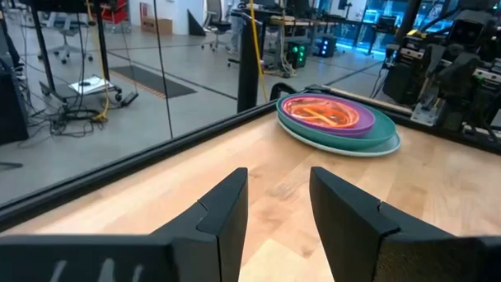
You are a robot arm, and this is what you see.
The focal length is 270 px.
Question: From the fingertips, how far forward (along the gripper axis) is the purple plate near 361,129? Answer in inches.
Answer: 15.0

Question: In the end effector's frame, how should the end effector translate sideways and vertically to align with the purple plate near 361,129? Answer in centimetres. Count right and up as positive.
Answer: +19.3, -10.3

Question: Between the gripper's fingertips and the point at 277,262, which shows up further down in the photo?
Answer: the point at 277,262

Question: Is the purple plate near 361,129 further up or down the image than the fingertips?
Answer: up

